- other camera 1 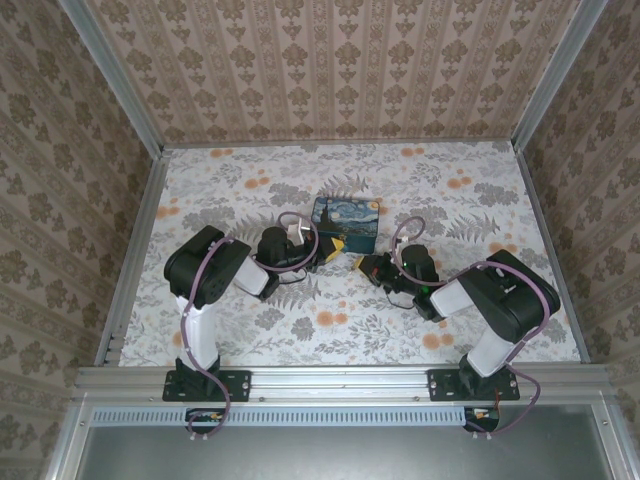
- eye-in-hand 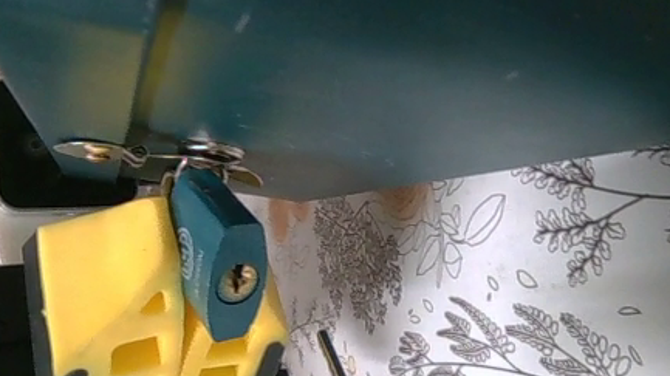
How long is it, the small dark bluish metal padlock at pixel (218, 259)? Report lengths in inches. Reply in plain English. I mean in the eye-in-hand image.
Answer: I'd say 1.3 in.
